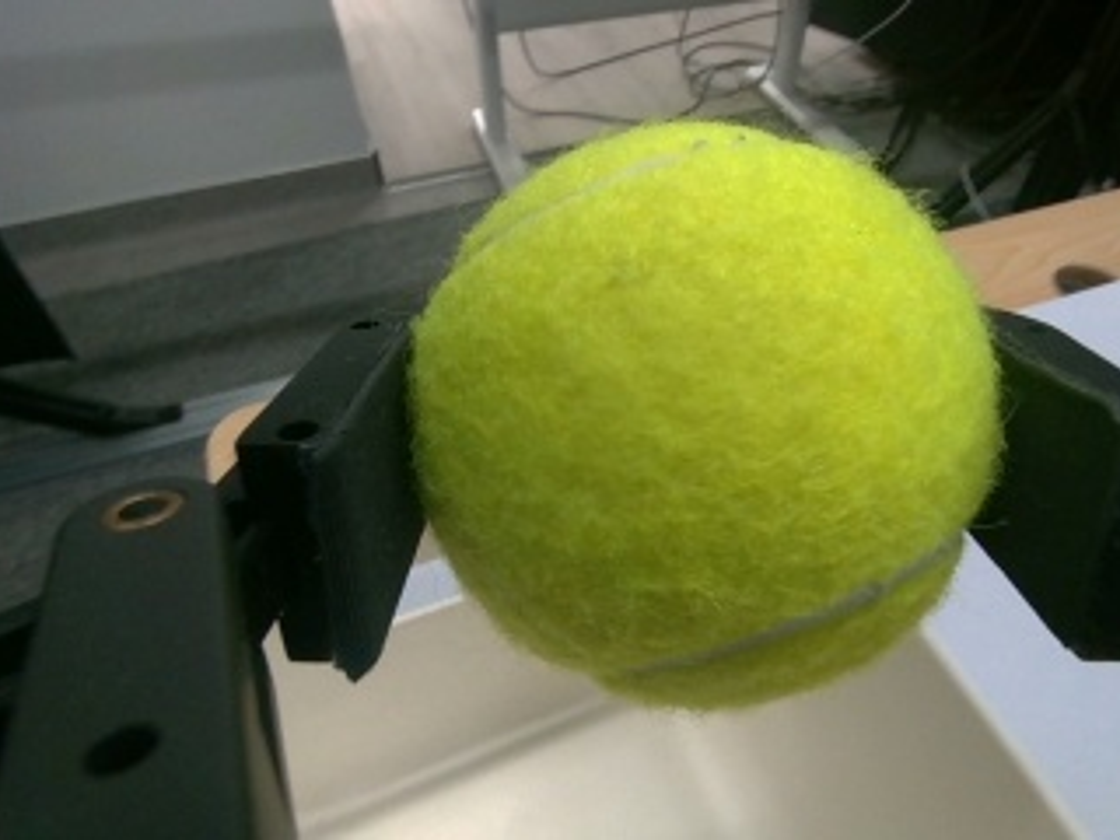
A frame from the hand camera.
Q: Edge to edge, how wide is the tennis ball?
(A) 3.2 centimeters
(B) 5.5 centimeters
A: B
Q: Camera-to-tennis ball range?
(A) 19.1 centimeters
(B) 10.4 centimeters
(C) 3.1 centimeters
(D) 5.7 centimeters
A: D
